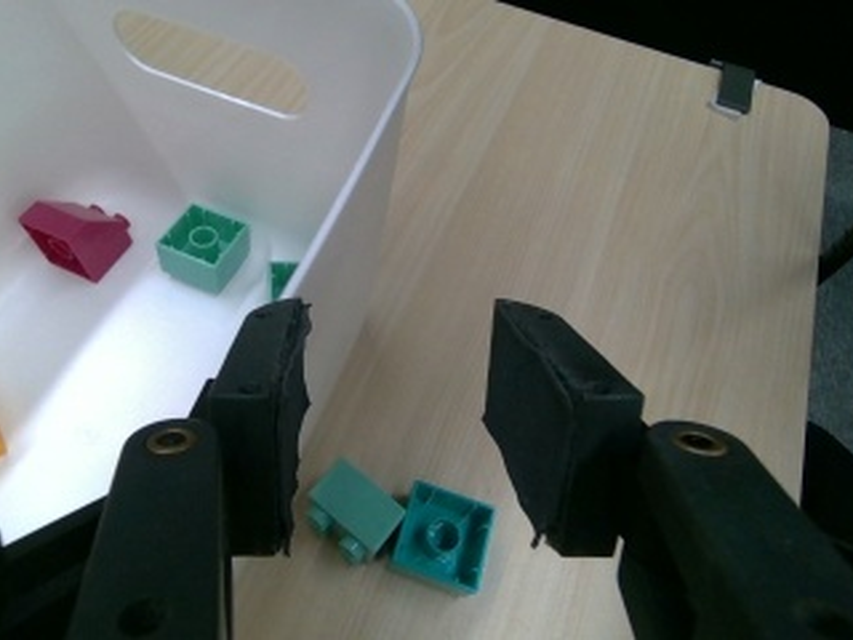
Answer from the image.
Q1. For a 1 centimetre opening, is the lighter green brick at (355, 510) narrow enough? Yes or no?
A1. No

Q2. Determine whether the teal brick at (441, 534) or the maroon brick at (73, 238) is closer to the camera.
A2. The teal brick

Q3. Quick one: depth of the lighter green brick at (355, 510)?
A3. 20.7 centimetres

